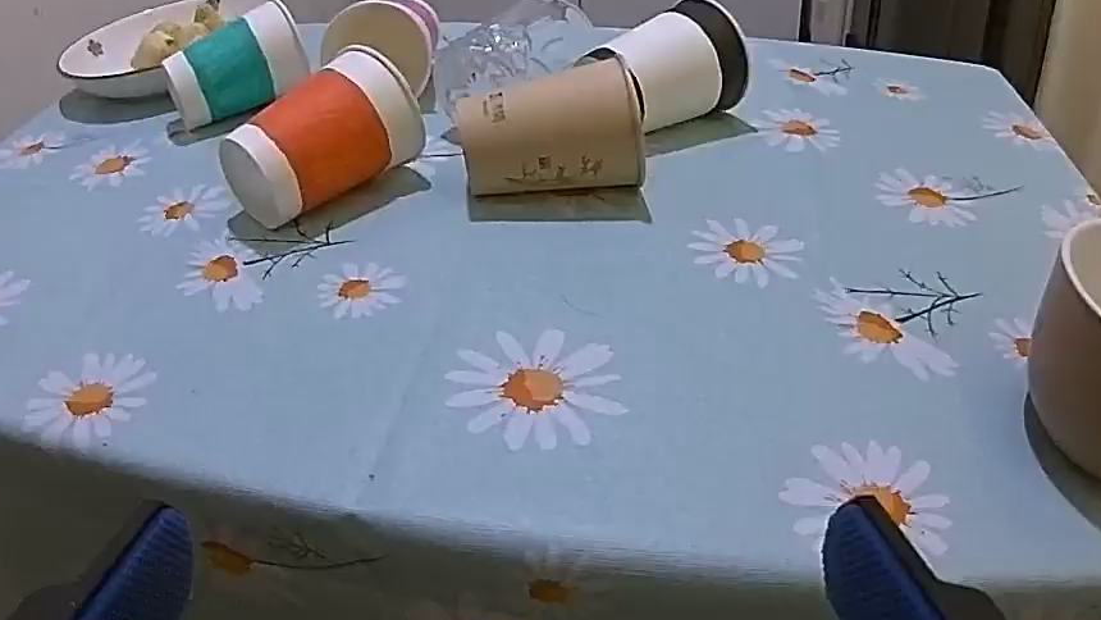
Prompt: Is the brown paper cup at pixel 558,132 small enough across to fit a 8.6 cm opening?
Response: yes

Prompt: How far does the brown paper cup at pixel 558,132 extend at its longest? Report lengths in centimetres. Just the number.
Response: 8.7

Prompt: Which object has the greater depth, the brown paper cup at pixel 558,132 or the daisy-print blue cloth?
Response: brown paper cup

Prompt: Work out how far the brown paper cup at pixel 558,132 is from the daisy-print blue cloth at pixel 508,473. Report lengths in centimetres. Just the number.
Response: 17.9

